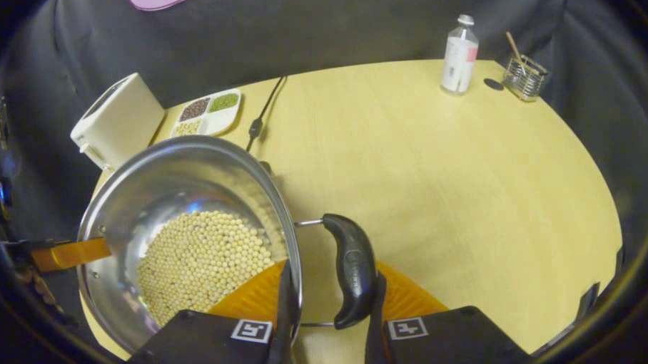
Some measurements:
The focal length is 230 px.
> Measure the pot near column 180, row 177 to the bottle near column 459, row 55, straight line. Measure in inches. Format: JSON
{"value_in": 19.0}
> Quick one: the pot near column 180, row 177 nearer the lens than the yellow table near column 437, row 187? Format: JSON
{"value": true}
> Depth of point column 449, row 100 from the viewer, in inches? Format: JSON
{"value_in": 14.8}
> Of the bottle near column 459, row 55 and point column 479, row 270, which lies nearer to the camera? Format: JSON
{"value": "point column 479, row 270"}
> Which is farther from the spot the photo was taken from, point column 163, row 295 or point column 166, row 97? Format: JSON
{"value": "point column 166, row 97"}
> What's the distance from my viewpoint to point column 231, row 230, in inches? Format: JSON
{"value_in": 8.5}
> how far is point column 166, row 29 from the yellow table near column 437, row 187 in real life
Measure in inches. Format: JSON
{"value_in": 24.8}
